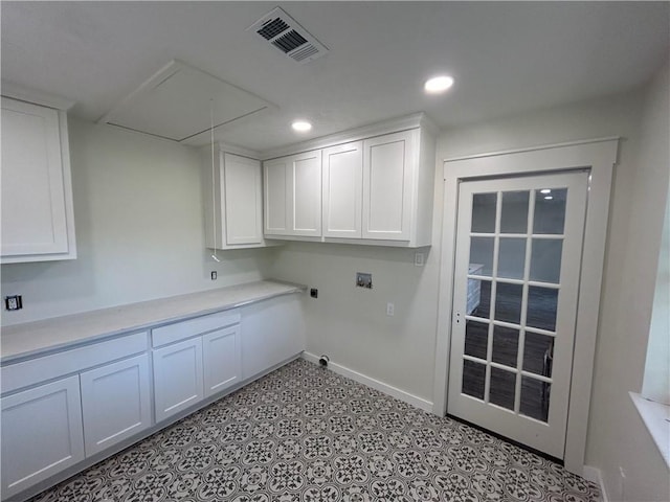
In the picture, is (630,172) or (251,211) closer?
(630,172)

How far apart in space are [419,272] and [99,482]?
2.78m

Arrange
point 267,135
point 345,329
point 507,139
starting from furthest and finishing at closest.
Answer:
1. point 345,329
2. point 267,135
3. point 507,139

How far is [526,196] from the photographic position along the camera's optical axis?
2.06 metres

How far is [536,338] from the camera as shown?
207 cm

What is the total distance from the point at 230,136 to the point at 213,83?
1.08m

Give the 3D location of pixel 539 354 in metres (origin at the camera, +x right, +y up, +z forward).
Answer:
(1.54, -0.78, 2.07)

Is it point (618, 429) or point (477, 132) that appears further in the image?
point (477, 132)

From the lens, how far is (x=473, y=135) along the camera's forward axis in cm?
222

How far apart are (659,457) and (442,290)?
143 cm

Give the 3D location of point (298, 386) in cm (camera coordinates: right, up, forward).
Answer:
(-38, -144, 293)

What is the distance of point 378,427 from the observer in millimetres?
2352

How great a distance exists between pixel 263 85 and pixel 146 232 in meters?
1.88

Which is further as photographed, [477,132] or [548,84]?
[477,132]

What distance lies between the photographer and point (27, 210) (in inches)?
71.0

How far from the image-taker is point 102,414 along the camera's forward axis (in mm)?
1913

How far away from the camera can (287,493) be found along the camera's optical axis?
1763 mm

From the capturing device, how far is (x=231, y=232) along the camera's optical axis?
3002 millimetres

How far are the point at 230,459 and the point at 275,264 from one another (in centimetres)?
223

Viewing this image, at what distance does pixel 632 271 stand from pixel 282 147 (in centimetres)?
297

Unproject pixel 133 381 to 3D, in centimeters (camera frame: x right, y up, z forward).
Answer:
(-150, -97, 205)

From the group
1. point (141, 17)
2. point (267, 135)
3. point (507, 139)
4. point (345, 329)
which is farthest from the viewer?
point (345, 329)

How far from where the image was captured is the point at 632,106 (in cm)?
167
